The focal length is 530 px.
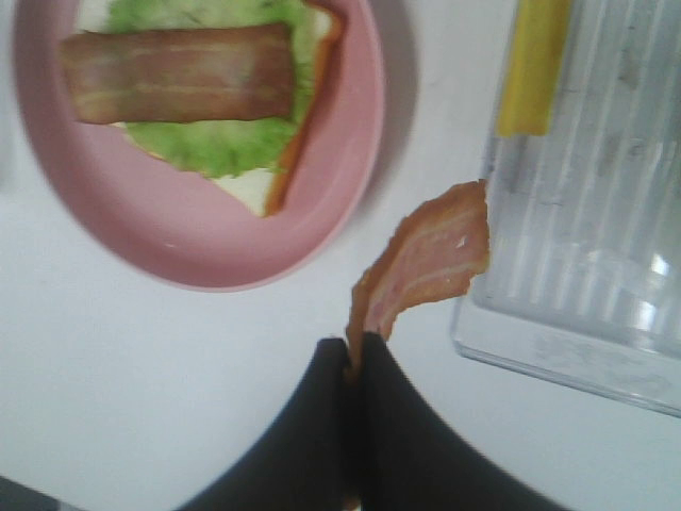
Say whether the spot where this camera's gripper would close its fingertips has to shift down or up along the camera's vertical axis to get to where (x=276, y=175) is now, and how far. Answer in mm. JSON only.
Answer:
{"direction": "up", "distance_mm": 62}

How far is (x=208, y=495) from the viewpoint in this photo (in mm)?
64

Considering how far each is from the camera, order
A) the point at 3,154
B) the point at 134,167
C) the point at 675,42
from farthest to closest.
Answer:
the point at 3,154 → the point at 134,167 → the point at 675,42

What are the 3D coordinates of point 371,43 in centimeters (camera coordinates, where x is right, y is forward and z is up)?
(1.4, 23.8, 8.6)

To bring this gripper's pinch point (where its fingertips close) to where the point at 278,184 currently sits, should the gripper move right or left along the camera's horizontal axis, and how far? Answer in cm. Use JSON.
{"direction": "left", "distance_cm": 3.2}

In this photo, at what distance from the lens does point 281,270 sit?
27.6 cm

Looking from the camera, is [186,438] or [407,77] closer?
[407,77]

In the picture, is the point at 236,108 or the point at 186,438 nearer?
the point at 236,108

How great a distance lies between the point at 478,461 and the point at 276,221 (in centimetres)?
23.2

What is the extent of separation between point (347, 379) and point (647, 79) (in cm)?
21.6

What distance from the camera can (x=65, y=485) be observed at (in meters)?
0.391

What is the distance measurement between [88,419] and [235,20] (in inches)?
11.29

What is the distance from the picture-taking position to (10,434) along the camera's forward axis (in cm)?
39.5

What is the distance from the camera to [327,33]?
0.246 meters

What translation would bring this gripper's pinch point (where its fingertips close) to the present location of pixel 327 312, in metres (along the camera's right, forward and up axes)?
(-0.008, 0.185, -0.013)

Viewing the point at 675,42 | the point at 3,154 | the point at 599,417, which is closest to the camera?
the point at 675,42

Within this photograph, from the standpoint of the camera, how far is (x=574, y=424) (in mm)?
281

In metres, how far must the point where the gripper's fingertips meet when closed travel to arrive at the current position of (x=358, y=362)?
0.018

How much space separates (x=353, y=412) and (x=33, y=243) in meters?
0.323

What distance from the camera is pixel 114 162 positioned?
31.4cm

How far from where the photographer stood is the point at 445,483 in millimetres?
65

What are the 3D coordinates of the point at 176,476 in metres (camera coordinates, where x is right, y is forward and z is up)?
(-0.110, 0.361, -0.162)

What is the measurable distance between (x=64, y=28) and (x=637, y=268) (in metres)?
0.323

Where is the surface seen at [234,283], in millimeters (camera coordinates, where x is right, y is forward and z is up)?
(-57, 287, -26)

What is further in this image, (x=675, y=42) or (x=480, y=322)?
(x=480, y=322)

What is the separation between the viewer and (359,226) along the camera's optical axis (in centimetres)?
29.0

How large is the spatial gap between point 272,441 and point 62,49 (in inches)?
10.46
